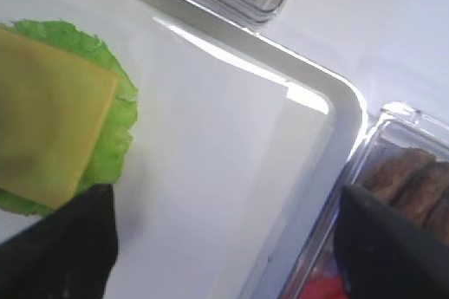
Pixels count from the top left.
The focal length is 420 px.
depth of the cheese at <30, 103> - 23 centimetres
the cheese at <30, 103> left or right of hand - Left
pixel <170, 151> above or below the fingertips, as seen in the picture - Above
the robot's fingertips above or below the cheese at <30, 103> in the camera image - Below
